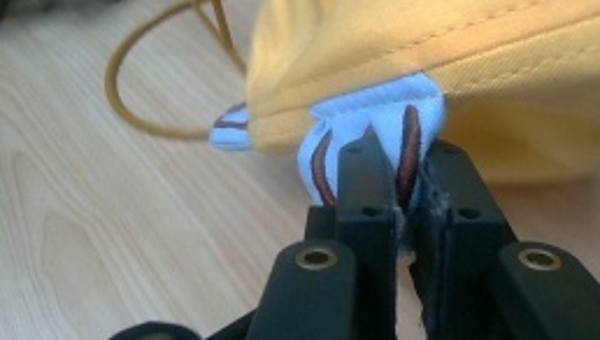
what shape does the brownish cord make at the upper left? it curves around in a rounded loop.
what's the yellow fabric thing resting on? it's on a light wood-grain surface.
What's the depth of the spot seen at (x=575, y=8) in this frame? 4.1 inches
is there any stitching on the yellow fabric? yes, there is
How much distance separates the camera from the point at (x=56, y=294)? 9.0 inches
